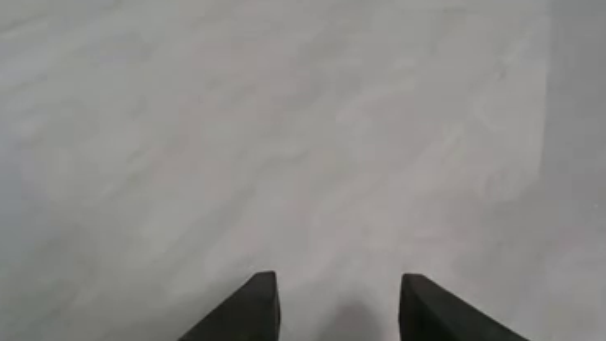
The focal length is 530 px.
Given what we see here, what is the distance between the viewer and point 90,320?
0.386ft

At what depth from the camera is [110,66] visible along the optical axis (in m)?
0.151

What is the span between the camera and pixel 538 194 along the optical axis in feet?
0.563

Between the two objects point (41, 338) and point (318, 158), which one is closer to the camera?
point (41, 338)

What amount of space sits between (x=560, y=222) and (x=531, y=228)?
0.012 m

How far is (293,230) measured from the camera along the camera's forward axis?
0.143 m

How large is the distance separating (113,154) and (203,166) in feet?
0.079

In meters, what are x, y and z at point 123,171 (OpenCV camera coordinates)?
(-0.048, 0.000, 0.139)

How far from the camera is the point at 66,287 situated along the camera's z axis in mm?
120

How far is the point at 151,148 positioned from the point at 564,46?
160 mm

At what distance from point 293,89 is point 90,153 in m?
0.062

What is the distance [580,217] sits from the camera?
171mm

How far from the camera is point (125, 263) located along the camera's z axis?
0.126m

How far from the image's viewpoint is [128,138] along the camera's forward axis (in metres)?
0.144

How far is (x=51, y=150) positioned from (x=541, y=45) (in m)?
0.177

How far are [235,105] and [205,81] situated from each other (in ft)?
0.039

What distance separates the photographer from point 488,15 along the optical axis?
0.687 feet

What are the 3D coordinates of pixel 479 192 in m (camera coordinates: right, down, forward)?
(0.054, 0.007, 0.165)

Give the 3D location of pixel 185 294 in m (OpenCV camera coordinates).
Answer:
(-0.028, 0.030, 0.126)

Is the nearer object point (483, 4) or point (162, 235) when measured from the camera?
point (162, 235)

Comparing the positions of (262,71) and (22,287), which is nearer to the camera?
(22,287)
